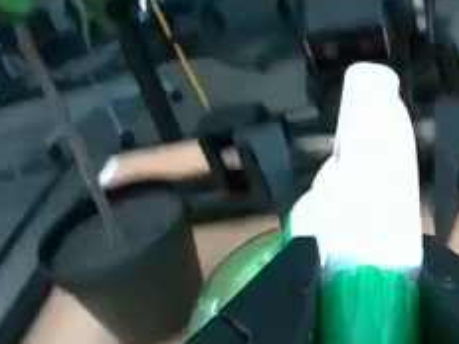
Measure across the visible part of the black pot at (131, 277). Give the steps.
True size ~ 10.5 cm
Edge pixels: (53, 283), (197, 253)
Apparent size = sqrt((197 - 53)**2 + (283 - 253)**2) = 147 px
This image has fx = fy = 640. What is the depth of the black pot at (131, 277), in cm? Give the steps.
Distance from the camera = focal length * true size / apparent size = 640 * 10.5 / 147 = 45.7 cm
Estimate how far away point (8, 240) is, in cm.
241.9
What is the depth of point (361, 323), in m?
0.088
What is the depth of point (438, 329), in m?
0.082
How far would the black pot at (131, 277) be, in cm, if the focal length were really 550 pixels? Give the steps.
Distance from the camera = focal length * true size / apparent size = 550 * 10.5 / 147 = 39.3 cm
